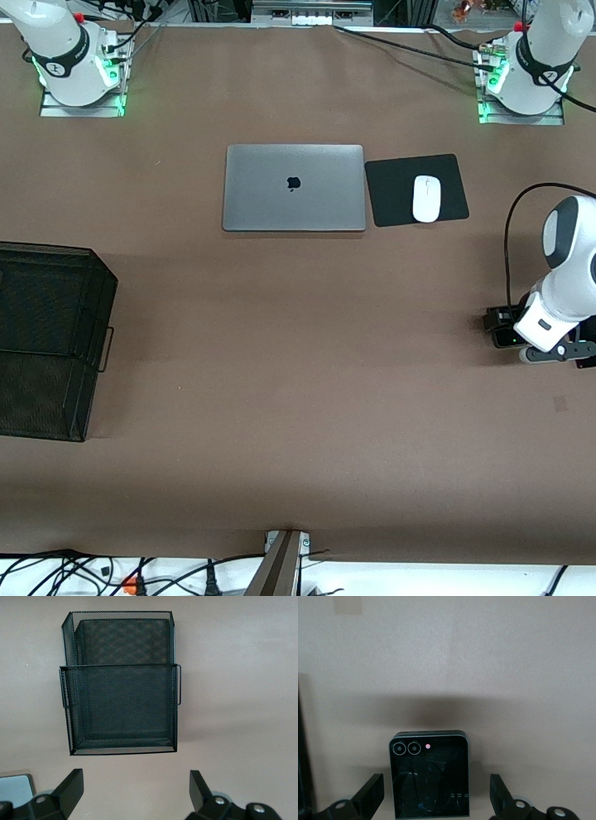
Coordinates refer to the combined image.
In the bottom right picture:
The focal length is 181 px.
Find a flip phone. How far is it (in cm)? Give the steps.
Pixel: (429, 778)
Endpoints: (392, 776), (468, 773)
Apparent span = sqrt((468 - 392)^2 + (776 - 773)^2) = 76 px
Real span: about 6.7 cm
Depth = focal length * real span / apparent span = 181 * 6.7 / 76 = 16.0 cm
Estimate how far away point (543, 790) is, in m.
0.185
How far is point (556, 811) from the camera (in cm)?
9.6
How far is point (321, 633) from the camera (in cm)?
15.5
